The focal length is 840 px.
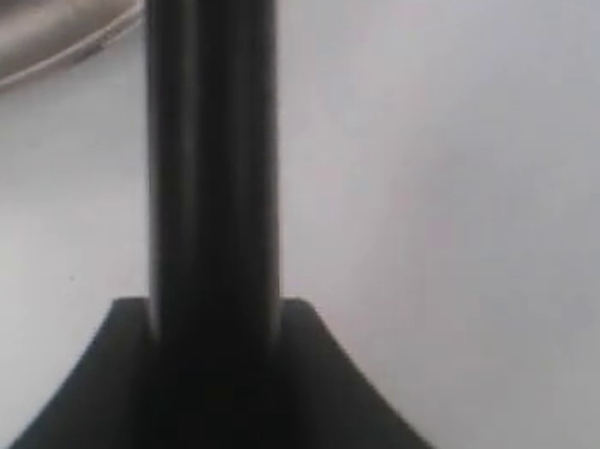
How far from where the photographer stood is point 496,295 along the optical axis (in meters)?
0.22

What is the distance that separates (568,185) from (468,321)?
4.2 cm

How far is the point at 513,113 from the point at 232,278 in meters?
0.13

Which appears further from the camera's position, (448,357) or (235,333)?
(448,357)

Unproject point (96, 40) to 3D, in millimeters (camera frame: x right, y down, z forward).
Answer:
(-49, -44, 198)

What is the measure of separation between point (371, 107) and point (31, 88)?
8.3 centimetres

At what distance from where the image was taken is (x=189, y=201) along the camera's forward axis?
0.10 meters

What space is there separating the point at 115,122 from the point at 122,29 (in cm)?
2.3

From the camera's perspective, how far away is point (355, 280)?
0.22 metres

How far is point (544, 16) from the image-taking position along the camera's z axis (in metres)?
0.21

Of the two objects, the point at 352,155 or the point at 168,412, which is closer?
the point at 168,412

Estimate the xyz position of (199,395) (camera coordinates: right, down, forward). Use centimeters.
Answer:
(-1.2, 2.0, 9.9)

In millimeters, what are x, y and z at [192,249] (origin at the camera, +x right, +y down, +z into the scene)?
(-13, 3, 100)

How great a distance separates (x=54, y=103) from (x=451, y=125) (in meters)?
0.10

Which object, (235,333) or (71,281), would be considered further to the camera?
(71,281)

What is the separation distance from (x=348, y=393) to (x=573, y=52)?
0.478 ft

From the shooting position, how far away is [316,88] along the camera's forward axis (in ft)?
0.68

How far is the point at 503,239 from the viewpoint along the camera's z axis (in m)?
0.22

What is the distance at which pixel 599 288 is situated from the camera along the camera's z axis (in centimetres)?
22.7

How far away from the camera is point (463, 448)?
231 millimetres

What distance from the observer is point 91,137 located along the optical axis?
204mm
